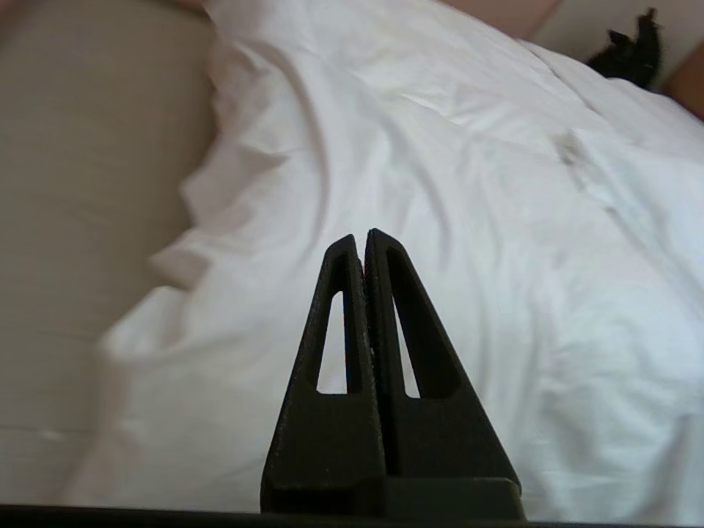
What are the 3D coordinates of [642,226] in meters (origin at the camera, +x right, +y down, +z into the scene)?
(0.559, -0.072, 0.954)

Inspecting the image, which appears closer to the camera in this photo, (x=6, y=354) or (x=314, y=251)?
(x=314, y=251)

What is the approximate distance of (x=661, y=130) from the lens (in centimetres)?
172.8

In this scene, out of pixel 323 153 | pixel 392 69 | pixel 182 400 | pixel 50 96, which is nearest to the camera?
pixel 182 400

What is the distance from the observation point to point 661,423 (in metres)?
0.764

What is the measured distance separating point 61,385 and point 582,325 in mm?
880

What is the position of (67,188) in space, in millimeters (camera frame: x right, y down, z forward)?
(-731, -194, 1169)

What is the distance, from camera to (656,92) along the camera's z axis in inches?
97.92

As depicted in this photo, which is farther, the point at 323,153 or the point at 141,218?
the point at 141,218

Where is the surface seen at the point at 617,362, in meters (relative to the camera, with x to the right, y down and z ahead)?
(0.375, 0.140, 0.698)

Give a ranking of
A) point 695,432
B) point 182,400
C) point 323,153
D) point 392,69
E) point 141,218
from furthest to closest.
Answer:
point 141,218
point 392,69
point 695,432
point 323,153
point 182,400

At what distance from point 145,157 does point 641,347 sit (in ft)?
4.306

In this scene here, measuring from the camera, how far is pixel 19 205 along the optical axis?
106.6cm

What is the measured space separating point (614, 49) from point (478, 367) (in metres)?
2.477

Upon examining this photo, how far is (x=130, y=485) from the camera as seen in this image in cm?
53.4

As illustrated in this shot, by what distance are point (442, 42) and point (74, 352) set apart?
1245 mm

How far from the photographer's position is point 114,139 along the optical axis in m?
1.383

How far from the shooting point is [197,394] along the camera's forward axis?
19.32 inches

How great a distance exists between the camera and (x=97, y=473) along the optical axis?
53.7cm

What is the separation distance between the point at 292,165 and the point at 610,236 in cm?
60.9

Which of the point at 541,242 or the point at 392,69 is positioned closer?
the point at 541,242

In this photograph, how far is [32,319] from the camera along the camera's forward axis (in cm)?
89.5

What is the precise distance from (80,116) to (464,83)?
3.644ft
